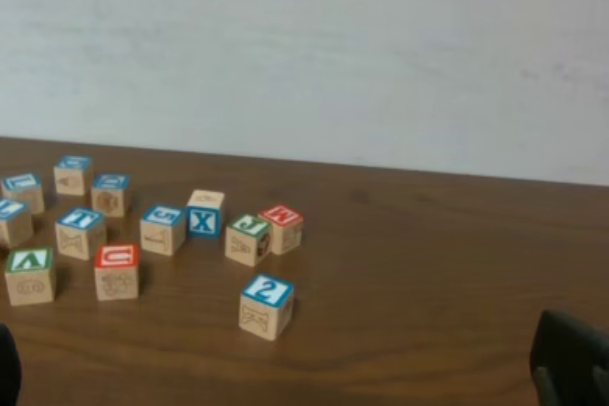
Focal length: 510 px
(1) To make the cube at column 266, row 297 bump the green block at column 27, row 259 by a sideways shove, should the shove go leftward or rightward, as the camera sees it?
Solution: Leftward.
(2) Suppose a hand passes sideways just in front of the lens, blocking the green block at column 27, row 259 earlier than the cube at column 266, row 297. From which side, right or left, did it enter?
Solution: Left.
